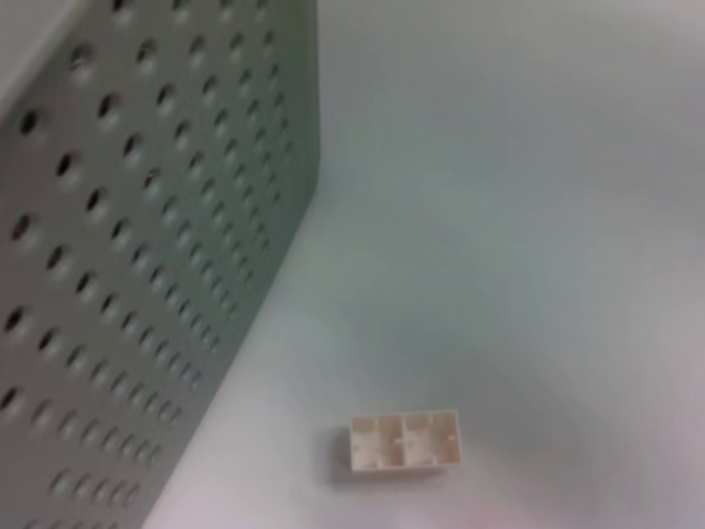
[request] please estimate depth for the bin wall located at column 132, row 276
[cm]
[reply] I'd say 12.1 centimeters.
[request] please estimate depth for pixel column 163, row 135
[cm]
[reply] I'd say 11.2 centimeters.
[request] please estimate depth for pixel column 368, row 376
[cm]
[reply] I'd say 21.2 centimeters.
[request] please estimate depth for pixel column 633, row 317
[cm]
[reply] I'd say 21.7 centimeters.
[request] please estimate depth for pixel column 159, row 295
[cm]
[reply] I'd say 13.4 centimeters.
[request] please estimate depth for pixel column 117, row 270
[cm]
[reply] I'd say 11.5 centimeters.
